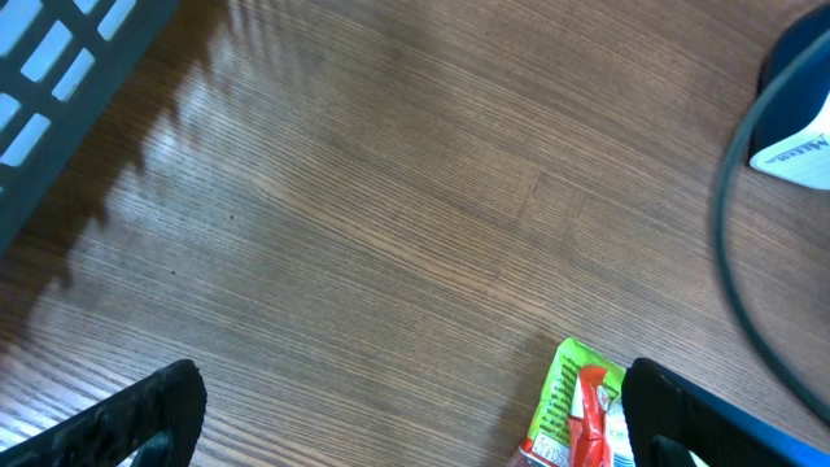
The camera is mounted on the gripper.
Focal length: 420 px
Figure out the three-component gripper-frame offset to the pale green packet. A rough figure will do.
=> Right by 8 cm, down by 14 cm and forward by 10 cm
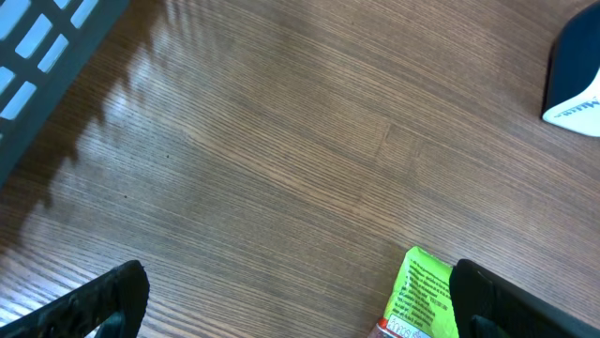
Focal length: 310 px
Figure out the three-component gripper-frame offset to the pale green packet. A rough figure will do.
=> Right by 10 cm, down by 14 cm and forward by 10 cm
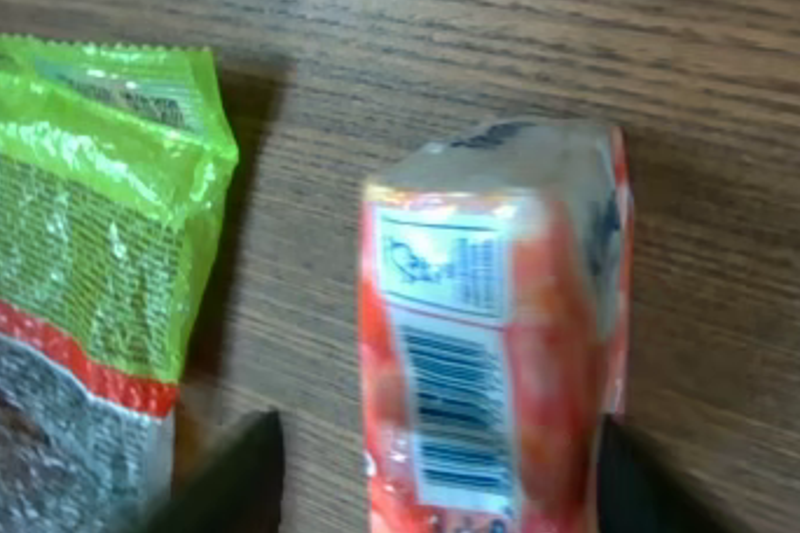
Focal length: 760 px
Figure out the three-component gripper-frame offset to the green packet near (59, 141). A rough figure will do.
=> Left by 9 cm, up by 1 cm and forward by 9 cm
